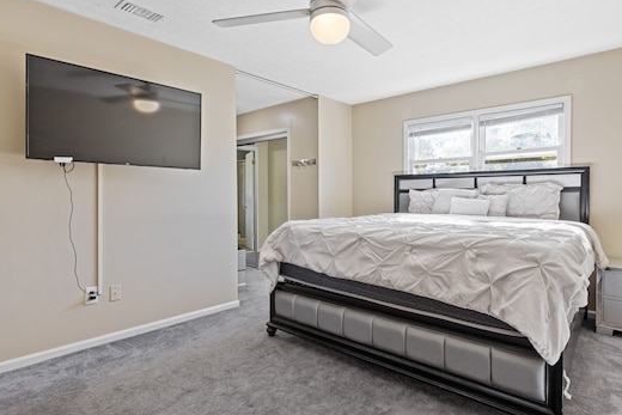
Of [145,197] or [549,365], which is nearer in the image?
[549,365]

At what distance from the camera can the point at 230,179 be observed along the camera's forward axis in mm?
3821

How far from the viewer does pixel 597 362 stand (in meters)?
2.30

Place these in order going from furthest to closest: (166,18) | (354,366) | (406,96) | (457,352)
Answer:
(406,96) → (166,18) → (354,366) → (457,352)

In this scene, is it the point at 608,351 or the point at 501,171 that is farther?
the point at 501,171

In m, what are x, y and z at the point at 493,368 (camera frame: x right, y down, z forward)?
(0.93, 0.82, 1.68)

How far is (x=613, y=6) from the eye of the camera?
2415 millimetres

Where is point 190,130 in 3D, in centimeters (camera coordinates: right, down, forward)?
(-110, -71, 330)

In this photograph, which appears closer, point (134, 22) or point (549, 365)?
point (549, 365)

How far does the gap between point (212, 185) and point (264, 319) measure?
1.46m

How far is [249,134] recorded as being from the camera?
5.96 meters

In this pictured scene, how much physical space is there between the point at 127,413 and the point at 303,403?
3.13 feet

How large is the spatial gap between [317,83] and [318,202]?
5.27ft

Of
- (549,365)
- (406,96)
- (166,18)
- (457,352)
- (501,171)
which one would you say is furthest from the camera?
(406,96)

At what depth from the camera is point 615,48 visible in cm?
308

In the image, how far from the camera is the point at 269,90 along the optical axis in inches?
185

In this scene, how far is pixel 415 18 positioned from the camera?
8.89 ft

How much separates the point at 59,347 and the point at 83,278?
1.69 feet

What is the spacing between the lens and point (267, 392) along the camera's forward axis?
6.84 feet

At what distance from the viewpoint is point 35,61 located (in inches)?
96.3

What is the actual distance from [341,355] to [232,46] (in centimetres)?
288

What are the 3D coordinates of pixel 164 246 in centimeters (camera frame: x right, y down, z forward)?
(-134, 37, 329)

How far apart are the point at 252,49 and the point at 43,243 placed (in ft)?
7.79
